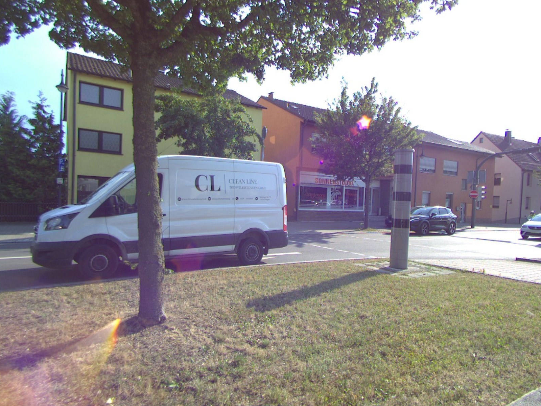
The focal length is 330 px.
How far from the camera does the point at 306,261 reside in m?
7.74

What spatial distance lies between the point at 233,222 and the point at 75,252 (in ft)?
10.3

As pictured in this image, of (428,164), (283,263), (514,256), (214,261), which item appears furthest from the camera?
(428,164)

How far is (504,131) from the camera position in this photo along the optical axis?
143 feet

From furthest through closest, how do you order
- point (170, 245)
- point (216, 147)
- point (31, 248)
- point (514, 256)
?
point (216, 147)
point (514, 256)
point (31, 248)
point (170, 245)

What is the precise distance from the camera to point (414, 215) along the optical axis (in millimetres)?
19063

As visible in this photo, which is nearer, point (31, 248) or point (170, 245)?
point (170, 245)

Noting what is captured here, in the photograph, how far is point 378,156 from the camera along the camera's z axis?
21.7 metres

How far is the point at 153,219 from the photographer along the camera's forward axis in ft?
11.1

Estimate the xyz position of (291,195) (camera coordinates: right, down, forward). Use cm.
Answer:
(53, -18, 853)

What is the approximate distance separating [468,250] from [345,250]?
15.8 feet

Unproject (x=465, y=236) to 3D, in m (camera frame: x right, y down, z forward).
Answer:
(9.89, 1.64, 17.15)

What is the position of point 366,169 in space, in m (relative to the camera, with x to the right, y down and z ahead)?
(5.89, -1.97, 20.62)

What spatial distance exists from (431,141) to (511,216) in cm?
1763

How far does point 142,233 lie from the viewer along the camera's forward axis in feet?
11.0

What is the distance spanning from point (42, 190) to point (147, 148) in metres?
15.4

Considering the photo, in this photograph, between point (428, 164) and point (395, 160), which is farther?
point (428, 164)

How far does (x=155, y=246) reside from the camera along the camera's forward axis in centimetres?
342

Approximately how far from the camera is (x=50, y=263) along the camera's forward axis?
7.08 m

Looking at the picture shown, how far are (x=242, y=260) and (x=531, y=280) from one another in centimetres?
587

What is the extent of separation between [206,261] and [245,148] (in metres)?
9.99

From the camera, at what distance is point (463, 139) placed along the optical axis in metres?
38.9

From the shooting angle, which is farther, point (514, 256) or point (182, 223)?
point (514, 256)
